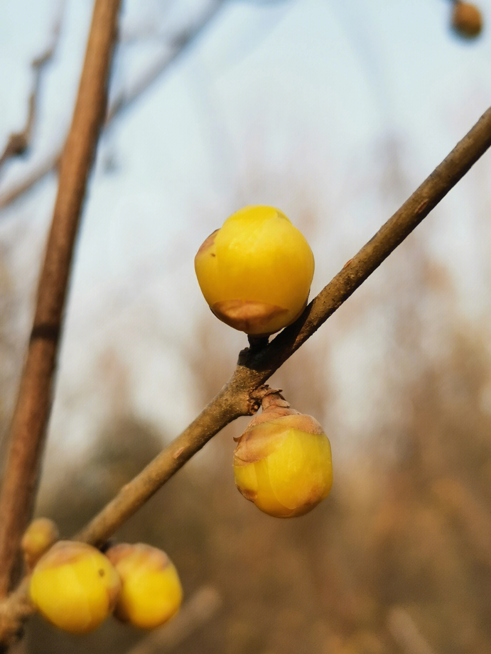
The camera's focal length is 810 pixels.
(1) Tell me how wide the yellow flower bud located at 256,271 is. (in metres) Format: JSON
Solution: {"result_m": 0.010}
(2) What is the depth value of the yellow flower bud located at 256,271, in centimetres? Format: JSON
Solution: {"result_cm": 7.0}
